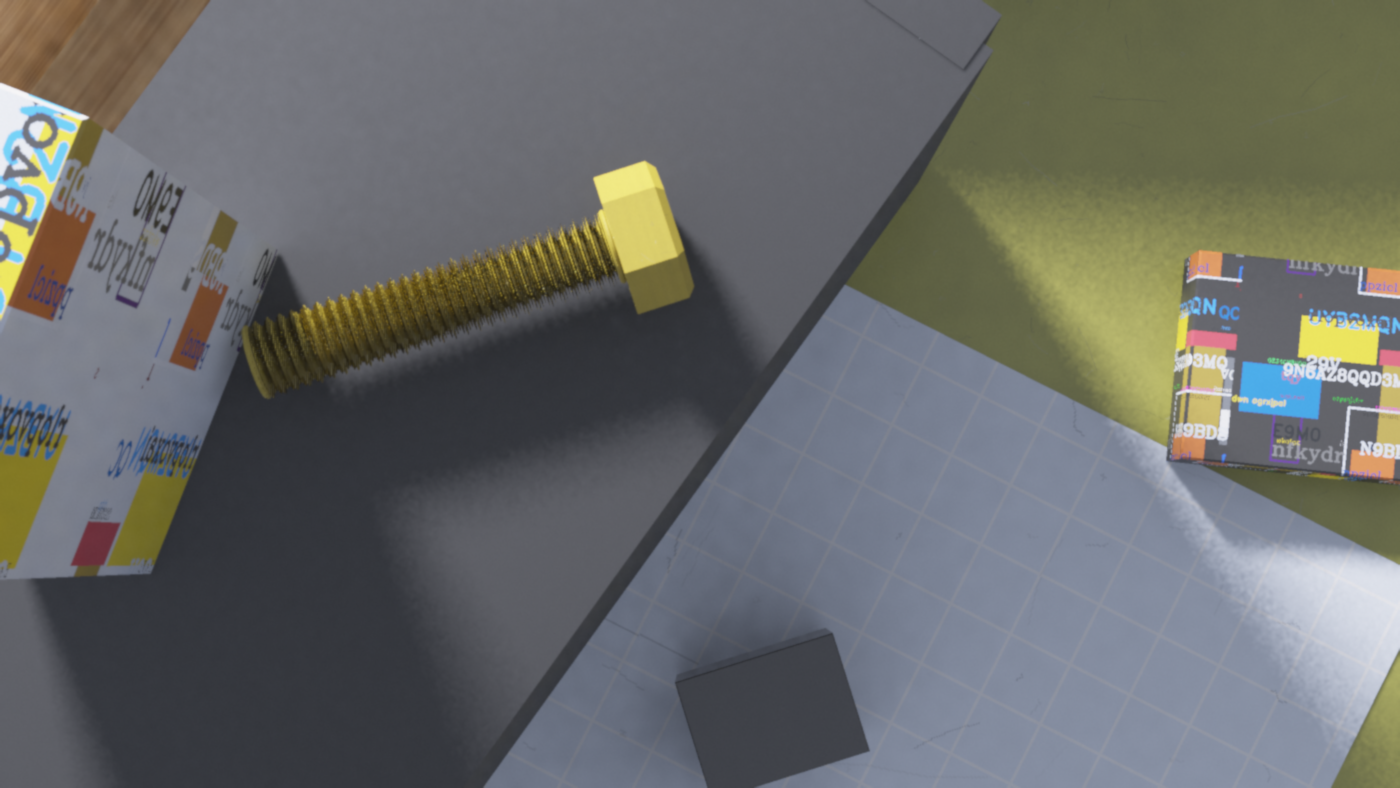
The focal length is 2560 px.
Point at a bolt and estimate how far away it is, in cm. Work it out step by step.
Pixel: (468, 294)
Edge pixels: (249, 364), (675, 226)
Span in pixels = sqrt((675 - 249)**2 + (364 - 226)**2) = 448 px
Physical span ~ 11.0 cm
Depth = focal length * physical span / span in pixels = 2560 * 11.0 / 448 = 62.9 cm
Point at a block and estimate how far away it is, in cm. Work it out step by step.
Pixel: (771, 712)
Edge pixels: (692, 738), (849, 689)
Span in pixels = sqrt((849 - 692)**2 + (738 - 689)**2) = 164 px
Physical span ~ 5.3 cm
Depth = focal length * physical span / span in pixels = 2560 * 5.3 / 164 = 82.7 cm
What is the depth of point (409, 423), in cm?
65.2
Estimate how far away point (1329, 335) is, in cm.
86.2
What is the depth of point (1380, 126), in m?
0.896
